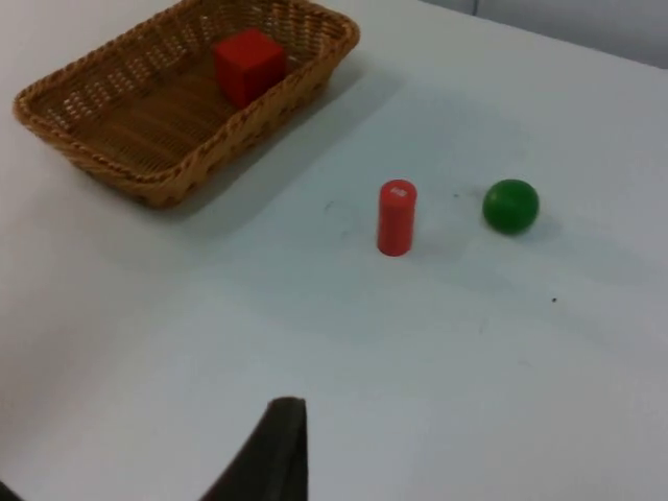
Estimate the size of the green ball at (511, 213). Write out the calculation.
Actual span ≈ 4.3 cm
Edge pixels: (511, 180), (511, 234)
Span in the image = 234 − 180 = 54 px
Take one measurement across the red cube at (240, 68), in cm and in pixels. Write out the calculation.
Actual span ≈ 6.8 cm
Edge pixels: (219, 85), (275, 43)
Span in the image = √((275 − 219)² + (85 − 43)²) = 70 px
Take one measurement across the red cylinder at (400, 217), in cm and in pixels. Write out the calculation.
Actual span ≈ 2.6 cm
Edge pixels: (379, 216), (413, 219)
Span in the image = √((413 − 379)² + (219 − 216)²) = 34 px
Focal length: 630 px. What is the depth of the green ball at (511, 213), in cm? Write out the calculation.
Distance = focal length × actual span / span in the image = 630 × 4.3 / 54 = 50.2 cm
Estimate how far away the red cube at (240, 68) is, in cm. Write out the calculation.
Distance = focal length × actual span / span in the image = 630 × 6.8 / 70 = 61.2 cm
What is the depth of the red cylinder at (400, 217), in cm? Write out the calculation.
Distance = focal length × actual span / span in the image = 630 × 2.6 / 34 = 48.2 cm
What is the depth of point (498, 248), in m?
0.51
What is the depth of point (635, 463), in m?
0.39
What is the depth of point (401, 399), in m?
0.43
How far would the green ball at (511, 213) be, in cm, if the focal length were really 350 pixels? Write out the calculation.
Distance = focal length × actual span / span in the image = 350 × 4.3 / 54 = 27.9 cm
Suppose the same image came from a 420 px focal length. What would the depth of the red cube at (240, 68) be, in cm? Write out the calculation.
Distance = focal length × actual span / span in the image = 420 × 6.8 / 70 = 40.8 cm
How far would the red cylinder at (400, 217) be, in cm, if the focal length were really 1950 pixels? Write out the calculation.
Distance = focal length × actual span / span in the image = 1950 × 2.6 / 34 = 149.1 cm
